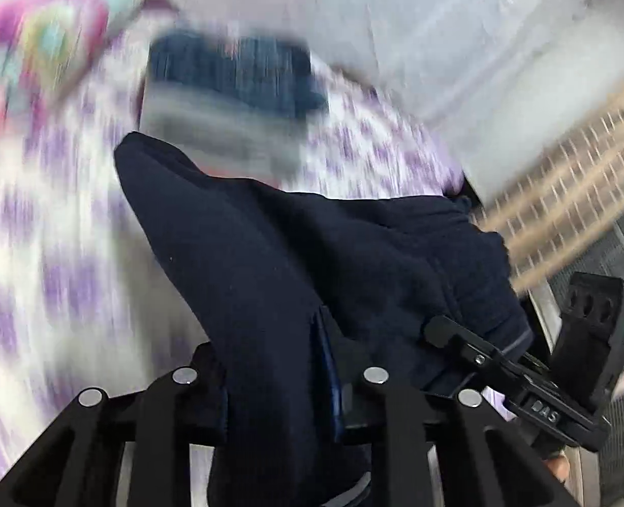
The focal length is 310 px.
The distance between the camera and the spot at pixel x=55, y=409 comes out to 15 cm.
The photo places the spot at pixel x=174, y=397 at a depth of 7 cm.
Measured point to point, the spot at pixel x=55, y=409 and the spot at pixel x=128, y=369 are 8 cm apart.
